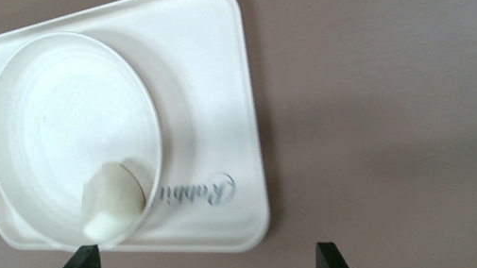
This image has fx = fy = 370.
**Question:** Which horizontal direction must the plate near column 52, row 126 itself travel to be centred in the picture?
A: left
B: right
**Answer:** B

**Question:** When the plate near column 52, row 126 is moved to the tray near column 212, row 117, does it go right or left in the photo?
A: right
B: left
**Answer:** A

**Question:** Picture the gripper moving 40 cm forward the way it points: would its fingertips end up past the plate near column 52, row 126?
A: No
B: Yes
**Answer:** B

